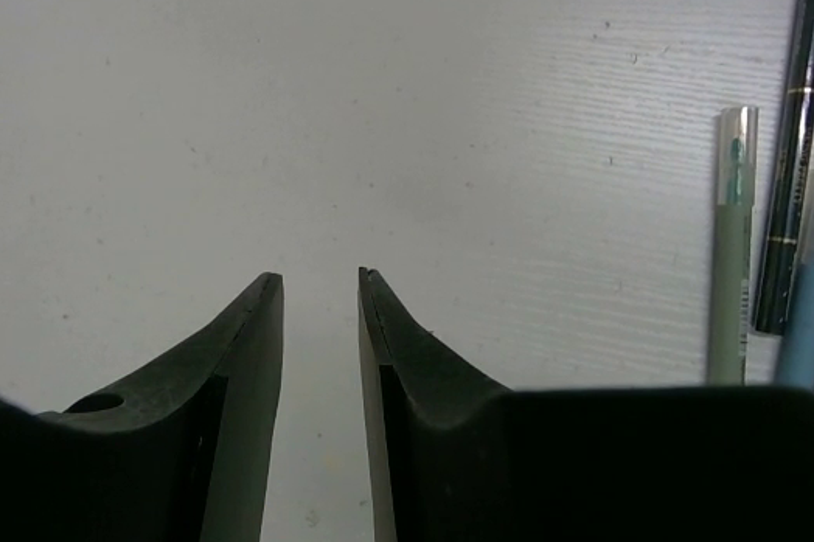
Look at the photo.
Input: Would moving the gripper left take it away from the grey-green pen seen at x=737, y=121?
(1) Yes
(2) No
Output: (1)
Input: Is the black pen seen at x=799, y=111 placed to the right of the hand?
(1) No
(2) Yes
Output: (2)
Input: Would the light blue pen seen at x=813, y=300 need to travel left to come in line with the gripper, which stays still?
(1) Yes
(2) No
Output: (1)
